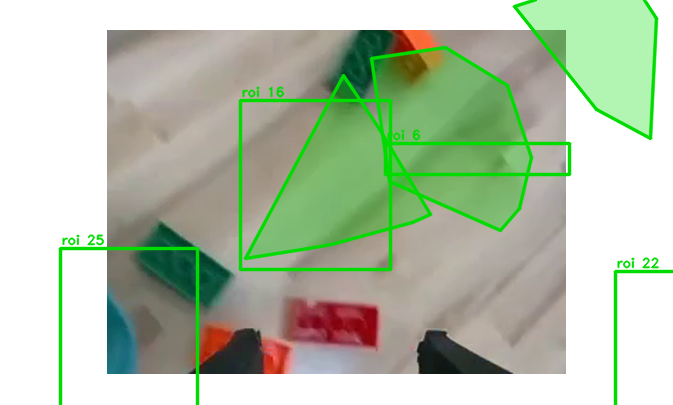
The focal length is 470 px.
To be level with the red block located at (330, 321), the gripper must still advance 0.208 metres.
